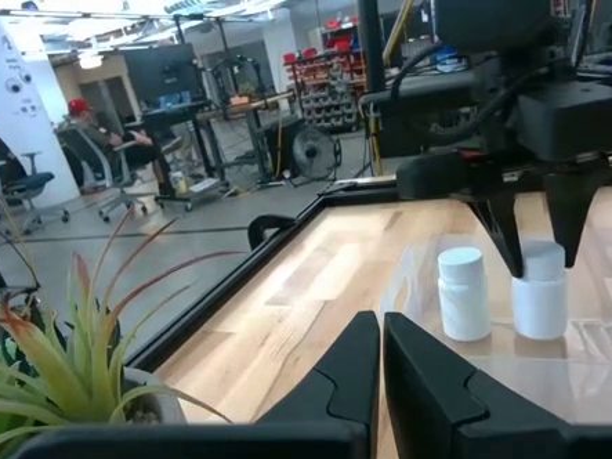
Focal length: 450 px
> If the plant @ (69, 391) and the bottle @ (463, 291) were lined up directly in front of the lens without changing how far each is from it, which would stay fully visible, the bottle @ (463, 291) or the plant?
the plant
> Poking the bottle @ (463, 291) so it drifts toward the plant: right or left side, as the camera sees it?
right
> Sorting the bottle @ (463, 291) and the plant by pixel x in ascending order, which comes first, the bottle @ (463, 291) or the plant?
the plant
> Sweeping your gaze up the frame from its lower edge, which would you notice first, the bottle @ (463, 291) or the plant?
the plant
> Suppose a lens blur is added that grows stronger with distance from the camera. Which of the plant or the bottle @ (463, 291) would be less blurred?
the plant
> Taking image rows numbered from the top, is the row of the bottle @ (463, 291) minus the row of the plant negative or positive?
negative
